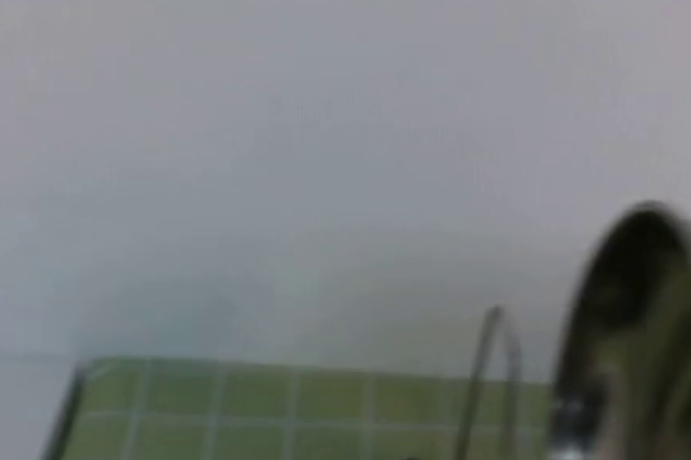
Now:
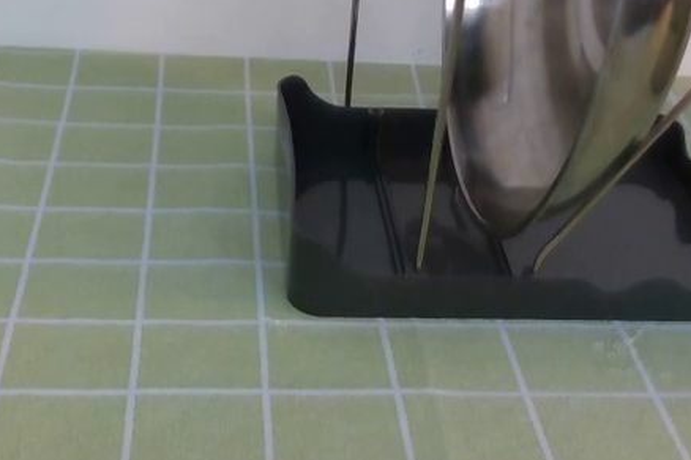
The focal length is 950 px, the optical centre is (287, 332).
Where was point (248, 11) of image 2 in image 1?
[371, 346]
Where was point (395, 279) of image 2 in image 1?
out of view
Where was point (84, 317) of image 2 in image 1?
out of view
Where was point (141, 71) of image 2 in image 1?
[274, 395]
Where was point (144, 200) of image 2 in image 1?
out of view
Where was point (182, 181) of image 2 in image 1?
out of view
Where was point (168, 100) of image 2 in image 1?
[297, 435]
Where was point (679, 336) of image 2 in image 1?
out of view
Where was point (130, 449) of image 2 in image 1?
out of view
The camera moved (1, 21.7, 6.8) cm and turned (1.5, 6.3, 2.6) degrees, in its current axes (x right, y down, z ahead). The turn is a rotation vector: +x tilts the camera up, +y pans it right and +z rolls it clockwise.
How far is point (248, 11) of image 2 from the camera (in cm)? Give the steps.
Same point in image 1: (371, 346)
Lens distortion: small
Without the rotation = (371, 346) rotated by (-1.5, -6.3, -2.6) degrees = (267, 369)
Parallax in y = 369 − 11 = 358 px
Pixels from centre = 369 − 332 = 37 px
Depth = (focal length × move down − pixels from centre × move ahead) ÷ parallax = (950 × 21.7 − 37 × 6.8) ÷ 358 = (20615 − 251.6) ÷ 358 = 20363.4 ÷ 358 = 56.9 cm
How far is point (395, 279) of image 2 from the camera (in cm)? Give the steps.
Same point in image 1: out of view, so can't triangulate
Estimated depth ≈ 38.3 cm
